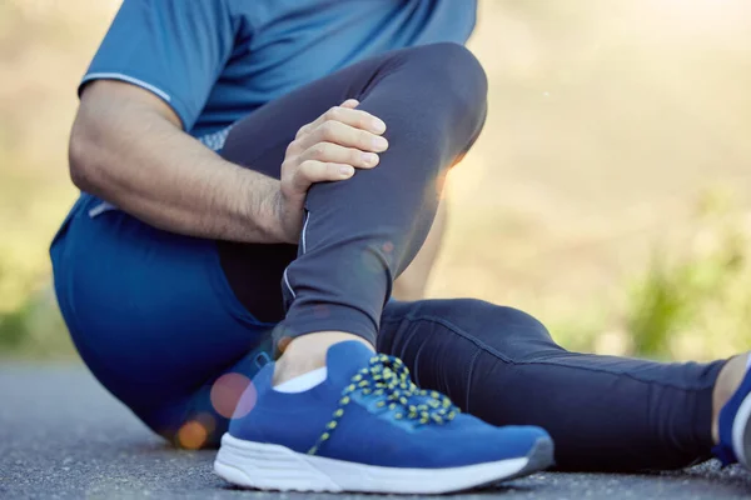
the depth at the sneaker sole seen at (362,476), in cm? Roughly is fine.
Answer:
The depth is 127 centimetres.
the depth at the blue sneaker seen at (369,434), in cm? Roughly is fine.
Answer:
The depth is 126 centimetres.
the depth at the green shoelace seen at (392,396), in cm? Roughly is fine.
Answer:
The depth is 129 centimetres.
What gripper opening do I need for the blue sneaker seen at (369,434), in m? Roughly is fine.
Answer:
Best guess: 0.12 metres.
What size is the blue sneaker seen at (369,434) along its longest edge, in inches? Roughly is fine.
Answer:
Best guess, 11 inches.
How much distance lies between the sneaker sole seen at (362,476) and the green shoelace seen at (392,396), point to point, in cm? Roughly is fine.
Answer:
8 centimetres or so.
